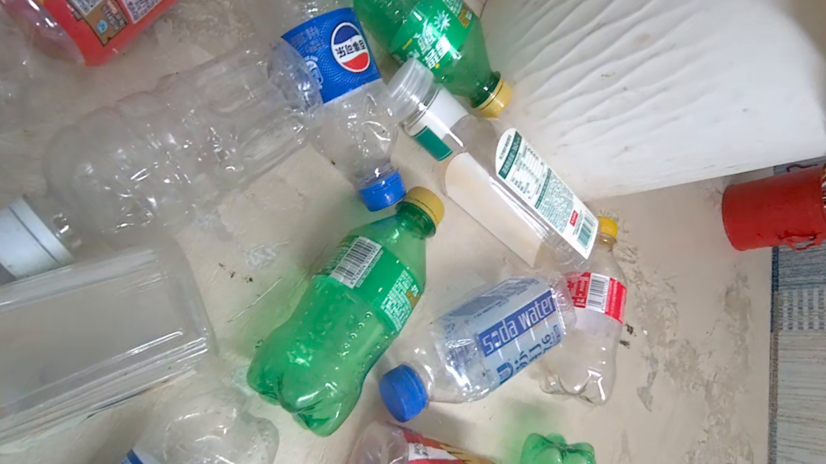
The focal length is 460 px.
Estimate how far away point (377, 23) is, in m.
0.323
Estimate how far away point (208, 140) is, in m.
0.225
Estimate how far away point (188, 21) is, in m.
0.282
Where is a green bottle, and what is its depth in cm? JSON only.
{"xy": [317, 355], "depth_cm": 24.9}
